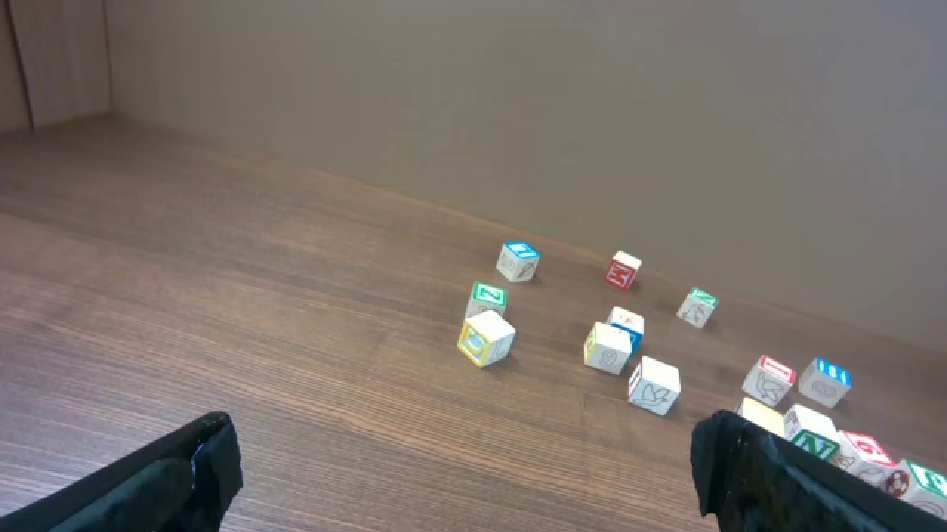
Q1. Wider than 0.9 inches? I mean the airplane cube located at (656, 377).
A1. yes

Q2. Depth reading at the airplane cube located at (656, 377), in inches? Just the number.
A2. 14.8

